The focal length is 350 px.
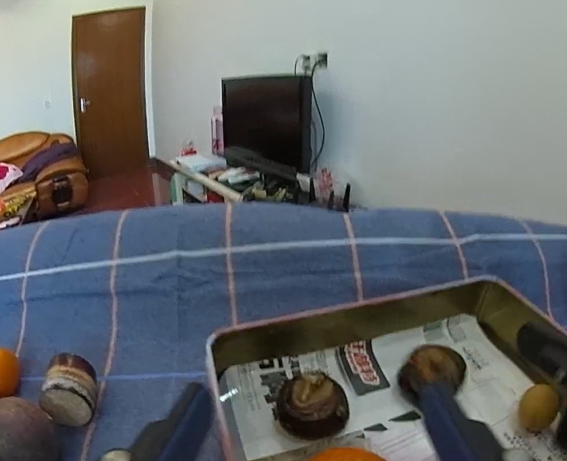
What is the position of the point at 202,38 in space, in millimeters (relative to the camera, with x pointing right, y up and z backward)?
(-662, 1555, -2448)

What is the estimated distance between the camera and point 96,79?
11.162 ft

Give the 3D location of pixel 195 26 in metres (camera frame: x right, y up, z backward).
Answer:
(-0.747, 1.731, -2.508)

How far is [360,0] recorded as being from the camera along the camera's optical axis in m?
1.21

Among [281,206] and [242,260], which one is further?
[281,206]

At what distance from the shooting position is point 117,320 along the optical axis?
0.23 metres

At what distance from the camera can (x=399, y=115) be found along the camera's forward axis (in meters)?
1.21

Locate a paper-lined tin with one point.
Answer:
(234,420)

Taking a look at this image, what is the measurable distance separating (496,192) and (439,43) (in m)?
0.54

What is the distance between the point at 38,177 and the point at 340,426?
10.957ft

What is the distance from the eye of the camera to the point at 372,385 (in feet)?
0.61

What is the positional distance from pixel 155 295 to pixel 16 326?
0.13 metres

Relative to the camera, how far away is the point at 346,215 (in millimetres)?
273

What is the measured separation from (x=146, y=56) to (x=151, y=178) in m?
1.59

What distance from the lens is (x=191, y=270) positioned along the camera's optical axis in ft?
0.80

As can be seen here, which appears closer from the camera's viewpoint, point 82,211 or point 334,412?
point 334,412

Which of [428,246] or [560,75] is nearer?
[428,246]

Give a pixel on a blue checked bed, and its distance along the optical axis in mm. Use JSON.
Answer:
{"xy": [268, 271], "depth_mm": 245}

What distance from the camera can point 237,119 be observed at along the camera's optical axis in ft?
6.18
